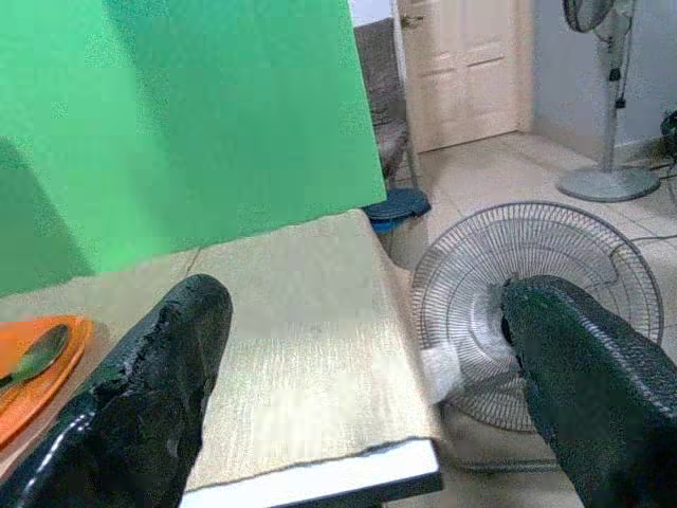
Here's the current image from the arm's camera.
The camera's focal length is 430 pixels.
Length of the straight line joining the point at x=271, y=148 and the point at x=70, y=434? Report lengths in mm. Answer: I'd say 453 mm.
Let me know the depth of the point at x=555, y=349. Report lengths in mm. Answer: Maybe 79 mm.
From the camera, how far is the point at x=271, y=148? Report lengths in mm. Answer: Depth: 485 mm.
What's the distance from my viewpoint to the point at x=114, y=311? Report lengths in mm. Answer: It's 455 mm away.
how far past the point at x=70, y=434 is the point at x=8, y=318, depth-wise
Report lengths in mm. Answer: Depth difference is 459 mm.
Need depth of the point at x=126, y=463 from the camera. Report lengths in mm. Answer: Close to 61 mm.
Taking depth into account, what's the distance between the point at x=126, y=463 and the point at x=104, y=223? Report lengths in mm. Answer: 534 mm
